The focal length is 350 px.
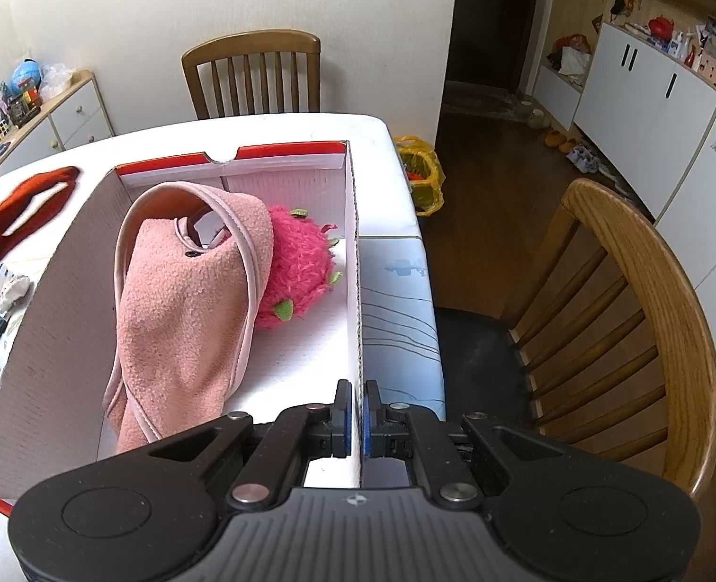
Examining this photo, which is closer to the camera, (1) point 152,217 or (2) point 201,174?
(1) point 152,217

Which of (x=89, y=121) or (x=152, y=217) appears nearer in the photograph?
(x=152, y=217)

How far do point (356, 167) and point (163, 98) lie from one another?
1118mm

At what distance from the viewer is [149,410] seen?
178 millimetres

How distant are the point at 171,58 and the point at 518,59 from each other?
2.554 metres

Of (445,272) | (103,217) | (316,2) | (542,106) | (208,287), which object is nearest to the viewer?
(208,287)

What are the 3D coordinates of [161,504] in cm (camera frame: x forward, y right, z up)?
(4.6, -3.4, -3.6)

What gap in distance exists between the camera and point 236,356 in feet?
0.726

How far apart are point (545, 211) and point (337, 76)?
45.60 inches

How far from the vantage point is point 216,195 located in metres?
0.204

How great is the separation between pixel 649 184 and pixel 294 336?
1958mm

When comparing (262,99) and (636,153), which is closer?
(262,99)

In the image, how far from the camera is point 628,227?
14.01 inches

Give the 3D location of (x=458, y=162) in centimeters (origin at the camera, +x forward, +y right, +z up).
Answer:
(175.9, 53.6, 69.3)

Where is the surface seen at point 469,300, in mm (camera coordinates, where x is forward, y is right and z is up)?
(1216, 394, -33)

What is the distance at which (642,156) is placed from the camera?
51.67 inches

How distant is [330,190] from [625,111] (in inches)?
81.32

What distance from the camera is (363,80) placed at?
108.4cm

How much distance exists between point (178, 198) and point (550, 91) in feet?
9.273

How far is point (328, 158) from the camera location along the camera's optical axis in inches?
10.28

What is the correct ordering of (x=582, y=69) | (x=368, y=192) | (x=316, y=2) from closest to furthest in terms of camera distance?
(x=368, y=192), (x=316, y=2), (x=582, y=69)

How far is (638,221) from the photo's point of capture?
0.340 metres

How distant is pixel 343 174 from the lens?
27.3 cm
